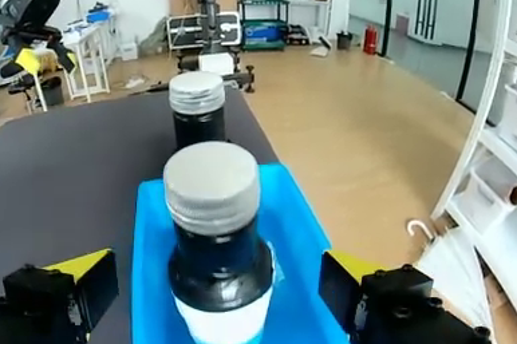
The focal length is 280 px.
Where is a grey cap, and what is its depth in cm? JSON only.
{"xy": [212, 177], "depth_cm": 11.6}
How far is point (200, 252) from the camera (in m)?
0.124
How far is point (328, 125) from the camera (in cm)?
205.8
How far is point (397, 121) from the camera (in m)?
2.103
